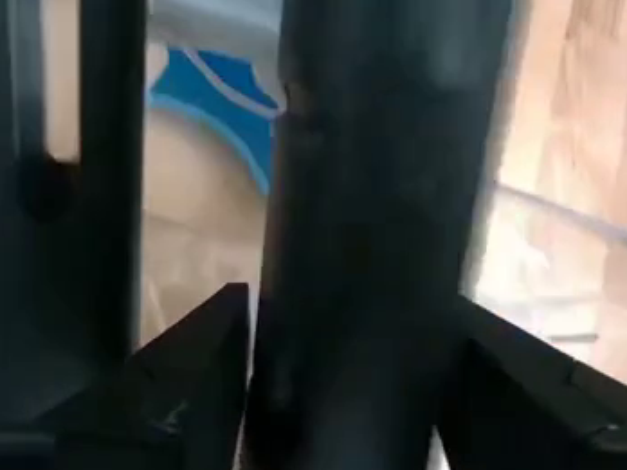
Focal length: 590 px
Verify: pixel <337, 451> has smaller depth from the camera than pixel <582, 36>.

Yes

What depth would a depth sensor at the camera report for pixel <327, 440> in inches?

3.1 inches

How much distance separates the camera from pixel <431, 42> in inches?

2.5 inches

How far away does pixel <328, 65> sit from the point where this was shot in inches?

2.7 inches

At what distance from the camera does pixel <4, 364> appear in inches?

3.7 inches

